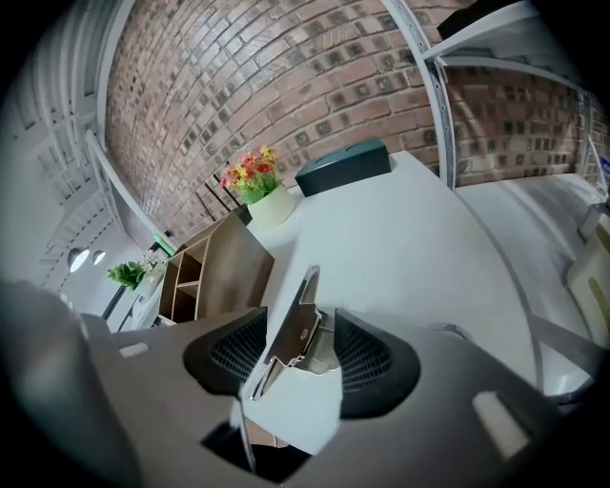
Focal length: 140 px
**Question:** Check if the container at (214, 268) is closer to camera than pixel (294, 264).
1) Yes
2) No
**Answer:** 1)

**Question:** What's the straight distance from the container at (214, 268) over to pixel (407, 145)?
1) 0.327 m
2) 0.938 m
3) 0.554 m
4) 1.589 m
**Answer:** 3)

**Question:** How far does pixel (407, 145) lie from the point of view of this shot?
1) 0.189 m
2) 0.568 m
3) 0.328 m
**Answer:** 3)

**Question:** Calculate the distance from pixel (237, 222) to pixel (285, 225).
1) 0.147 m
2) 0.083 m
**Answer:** 1)

